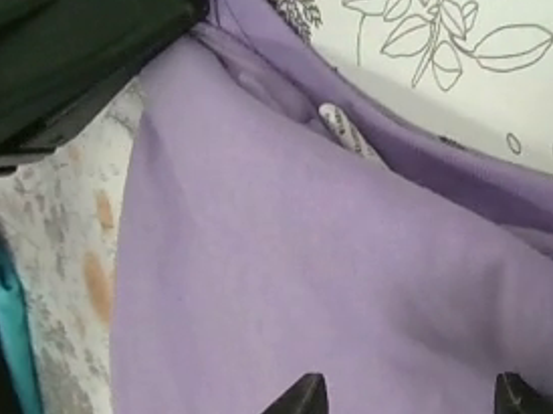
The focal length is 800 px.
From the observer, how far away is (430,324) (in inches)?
6.79

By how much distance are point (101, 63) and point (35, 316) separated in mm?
353

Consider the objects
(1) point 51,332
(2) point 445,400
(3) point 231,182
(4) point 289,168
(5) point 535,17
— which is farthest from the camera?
(1) point 51,332

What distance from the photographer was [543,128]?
14.4cm

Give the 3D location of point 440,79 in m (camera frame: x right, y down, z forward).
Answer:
(0.035, -0.027, 0.166)

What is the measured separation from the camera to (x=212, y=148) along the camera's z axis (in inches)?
9.40

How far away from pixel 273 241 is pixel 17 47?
0.289 feet

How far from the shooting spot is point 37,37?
0.236 m

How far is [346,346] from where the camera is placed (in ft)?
0.692

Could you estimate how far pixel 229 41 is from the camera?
235 mm

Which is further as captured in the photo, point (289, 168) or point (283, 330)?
point (283, 330)

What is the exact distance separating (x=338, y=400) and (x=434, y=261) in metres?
0.070

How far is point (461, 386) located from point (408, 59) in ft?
0.241

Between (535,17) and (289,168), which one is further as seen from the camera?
(289,168)

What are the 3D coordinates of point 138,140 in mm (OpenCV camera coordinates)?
(-47, -22, 292)

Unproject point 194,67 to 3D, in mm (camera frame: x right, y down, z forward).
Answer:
(-22, -39, 239)

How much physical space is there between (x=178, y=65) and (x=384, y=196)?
0.091 m

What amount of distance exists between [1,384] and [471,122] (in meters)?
0.489

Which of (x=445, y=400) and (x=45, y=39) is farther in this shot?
(x=45, y=39)

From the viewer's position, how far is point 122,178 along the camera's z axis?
0.345 meters

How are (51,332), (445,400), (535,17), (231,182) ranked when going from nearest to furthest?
(535,17)
(445,400)
(231,182)
(51,332)

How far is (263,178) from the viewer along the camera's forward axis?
0.725ft

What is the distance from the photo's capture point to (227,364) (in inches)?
11.08
